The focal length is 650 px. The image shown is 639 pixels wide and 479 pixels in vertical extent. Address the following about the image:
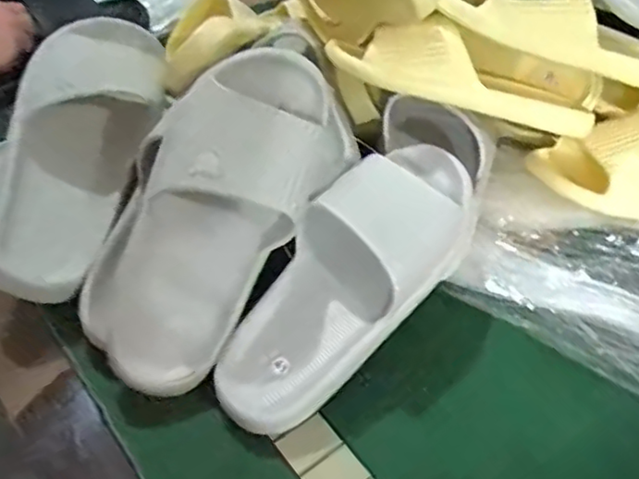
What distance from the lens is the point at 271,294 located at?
1.600ft

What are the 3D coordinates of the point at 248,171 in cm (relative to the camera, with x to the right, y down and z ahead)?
(-5.0, -4.8, 45.8)

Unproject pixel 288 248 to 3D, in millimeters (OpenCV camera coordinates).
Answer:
(-23, 6, 484)

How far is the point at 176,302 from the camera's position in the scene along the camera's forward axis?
47.8 centimetres

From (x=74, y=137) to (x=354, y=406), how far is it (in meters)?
0.327

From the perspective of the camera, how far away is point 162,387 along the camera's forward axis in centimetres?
47.9

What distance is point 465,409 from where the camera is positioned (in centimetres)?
48.3

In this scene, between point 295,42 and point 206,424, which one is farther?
point 295,42

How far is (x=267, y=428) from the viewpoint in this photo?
0.460 m

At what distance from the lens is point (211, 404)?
474 mm

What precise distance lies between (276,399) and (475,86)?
29.8 centimetres

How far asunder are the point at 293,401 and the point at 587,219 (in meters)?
0.324

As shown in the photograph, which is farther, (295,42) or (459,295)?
(295,42)

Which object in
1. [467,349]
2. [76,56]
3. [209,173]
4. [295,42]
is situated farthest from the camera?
[295,42]

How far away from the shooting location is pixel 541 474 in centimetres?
45.8

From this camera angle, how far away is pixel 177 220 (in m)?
0.465

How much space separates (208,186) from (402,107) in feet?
0.855

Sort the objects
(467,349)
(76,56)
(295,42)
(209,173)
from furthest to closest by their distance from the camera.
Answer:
(295,42), (76,56), (467,349), (209,173)

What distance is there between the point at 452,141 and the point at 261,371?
1.109 ft

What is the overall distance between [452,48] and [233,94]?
193 millimetres

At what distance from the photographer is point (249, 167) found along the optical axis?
456 millimetres

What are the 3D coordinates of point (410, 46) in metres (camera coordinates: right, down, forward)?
(0.076, -0.161, 0.543)

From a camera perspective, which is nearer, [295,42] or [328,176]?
[328,176]
